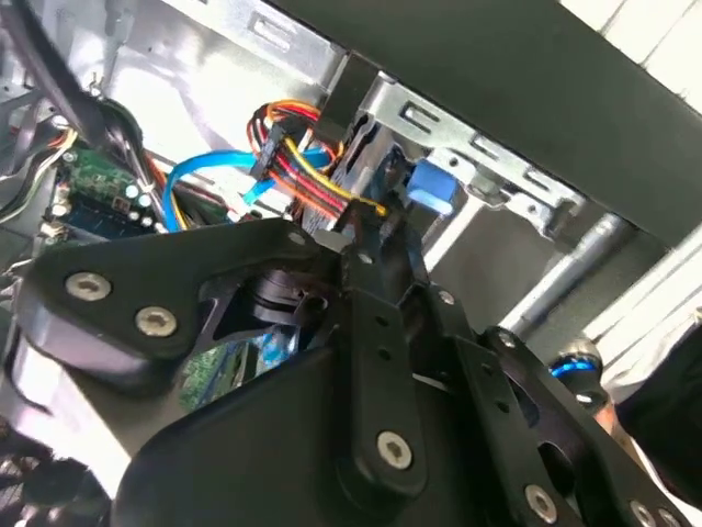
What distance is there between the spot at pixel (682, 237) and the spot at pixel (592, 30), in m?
Approximately 0.082 m.
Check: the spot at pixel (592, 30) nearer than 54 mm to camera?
No.
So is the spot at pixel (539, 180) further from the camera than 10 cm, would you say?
Yes.
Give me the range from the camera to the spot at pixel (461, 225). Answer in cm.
Approximately 16.6 cm.
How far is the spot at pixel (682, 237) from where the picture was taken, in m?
Approximately 0.149 m.
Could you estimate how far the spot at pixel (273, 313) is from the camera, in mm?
Approximately 108 mm.
